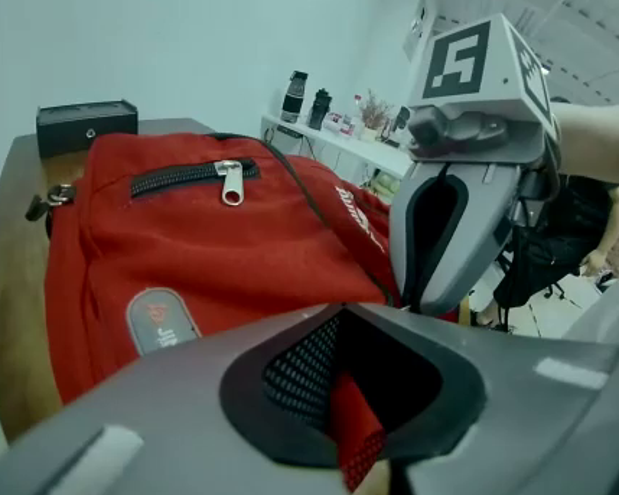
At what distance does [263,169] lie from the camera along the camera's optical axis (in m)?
0.175

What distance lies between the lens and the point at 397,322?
9.5 cm

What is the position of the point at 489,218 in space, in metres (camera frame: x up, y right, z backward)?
(0.011, 0.095, -0.092)

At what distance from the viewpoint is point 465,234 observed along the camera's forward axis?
10.4cm

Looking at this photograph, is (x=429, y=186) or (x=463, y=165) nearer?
(x=463, y=165)

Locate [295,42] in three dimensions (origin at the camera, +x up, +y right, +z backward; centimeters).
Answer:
(96.8, -9.7, -76.1)

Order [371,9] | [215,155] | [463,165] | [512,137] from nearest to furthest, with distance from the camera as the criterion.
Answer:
[512,137] → [463,165] → [215,155] → [371,9]

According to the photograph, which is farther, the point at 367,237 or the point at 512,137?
the point at 367,237

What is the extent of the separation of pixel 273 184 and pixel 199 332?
121 millimetres

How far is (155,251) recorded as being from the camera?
0.107m

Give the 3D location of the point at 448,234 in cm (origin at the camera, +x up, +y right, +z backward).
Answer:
(0.5, 8.1, -11.4)

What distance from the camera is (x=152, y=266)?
0.340ft

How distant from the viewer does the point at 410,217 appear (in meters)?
0.146

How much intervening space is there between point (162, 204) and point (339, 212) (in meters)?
0.148

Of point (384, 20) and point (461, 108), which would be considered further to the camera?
point (384, 20)

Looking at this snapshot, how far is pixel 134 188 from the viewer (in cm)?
12.4

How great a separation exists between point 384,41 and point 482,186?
1.947m

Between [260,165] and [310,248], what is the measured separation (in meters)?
0.085

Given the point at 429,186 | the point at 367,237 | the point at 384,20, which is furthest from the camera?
the point at 384,20

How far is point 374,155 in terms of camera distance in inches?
34.03

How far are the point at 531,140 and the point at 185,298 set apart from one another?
7.83 inches

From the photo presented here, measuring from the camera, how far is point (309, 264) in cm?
14.6

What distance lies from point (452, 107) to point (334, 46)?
1398 millimetres
